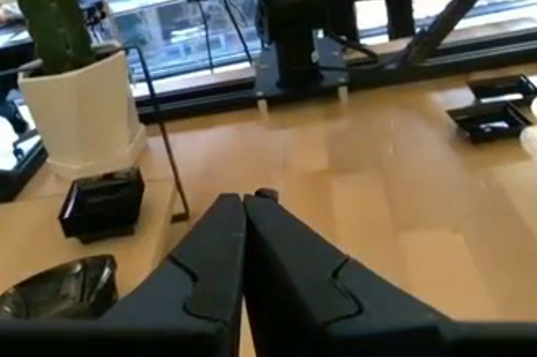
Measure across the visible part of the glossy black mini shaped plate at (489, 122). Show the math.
Physical size ≈ 6.7 cm
Edge pixels: (459, 127), (524, 115)
Size in pixels = √((524 − 459)² + (127 − 115)²) = 66 px
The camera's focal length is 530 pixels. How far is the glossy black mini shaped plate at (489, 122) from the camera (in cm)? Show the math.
Distance = focal length × physical size ÷ size in pixels = 530 × 6.7 ÷ 66 = 53.8 cm
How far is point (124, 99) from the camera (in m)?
0.66
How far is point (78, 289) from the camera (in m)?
0.34
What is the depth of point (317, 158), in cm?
58.3
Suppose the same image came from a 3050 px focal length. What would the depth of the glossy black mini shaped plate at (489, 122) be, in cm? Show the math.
Distance = focal length × physical size ÷ size in pixels = 3050 × 6.7 ÷ 66 = 309.6 cm
